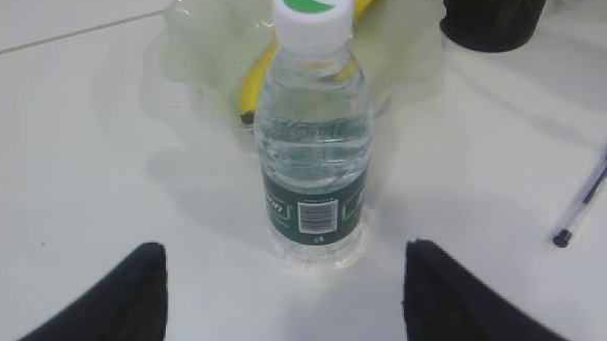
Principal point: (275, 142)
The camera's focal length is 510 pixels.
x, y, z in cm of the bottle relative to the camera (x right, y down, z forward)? (1.7, -1.1, 22.7)
